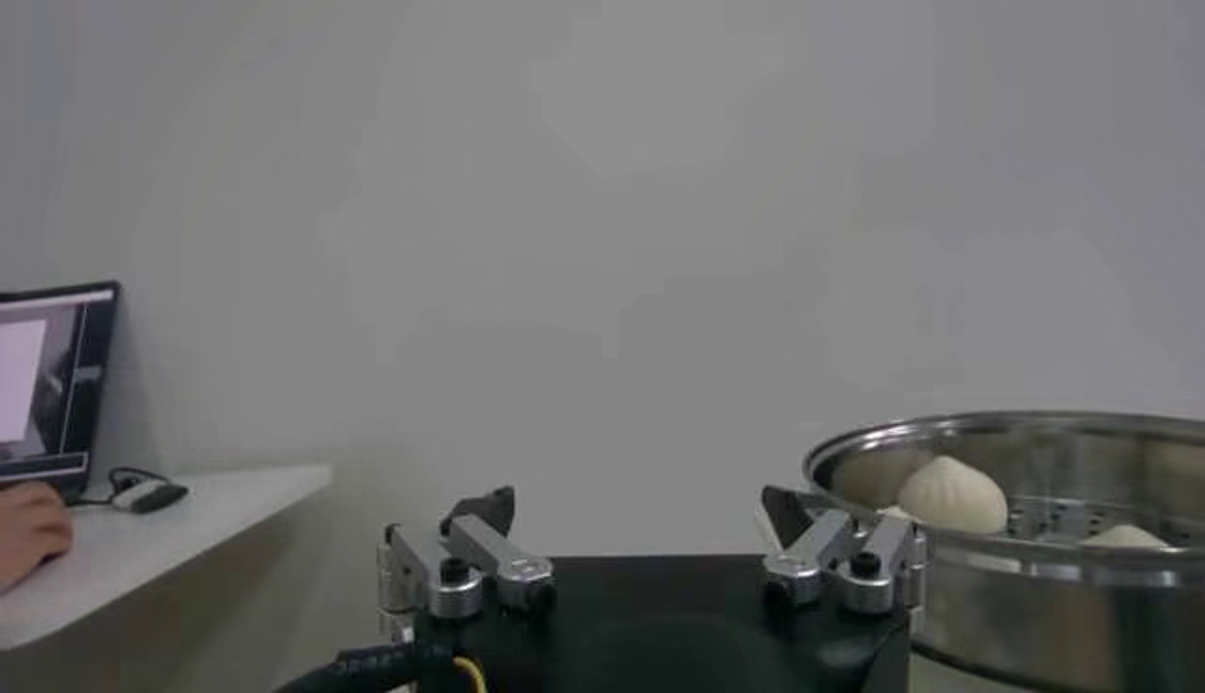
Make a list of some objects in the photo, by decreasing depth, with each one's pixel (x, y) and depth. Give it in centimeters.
1. black laptop: [53, 343]; 67.4 cm
2. white steamed bun: [947, 492]; 47.0 cm
3. metal steamer pot: [1023, 605]; 28.9 cm

